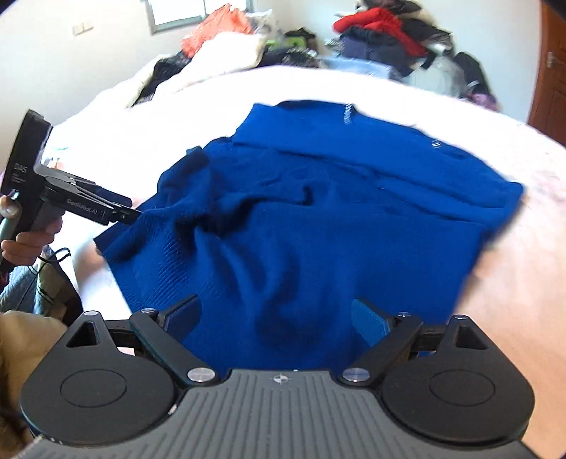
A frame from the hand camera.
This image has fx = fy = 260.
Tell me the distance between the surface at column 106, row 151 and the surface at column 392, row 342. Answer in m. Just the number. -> 0.661
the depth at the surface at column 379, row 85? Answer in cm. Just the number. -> 63.1
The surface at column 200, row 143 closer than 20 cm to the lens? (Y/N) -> N
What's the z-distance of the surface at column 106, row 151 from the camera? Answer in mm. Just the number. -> 498
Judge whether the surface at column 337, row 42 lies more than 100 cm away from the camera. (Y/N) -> Y
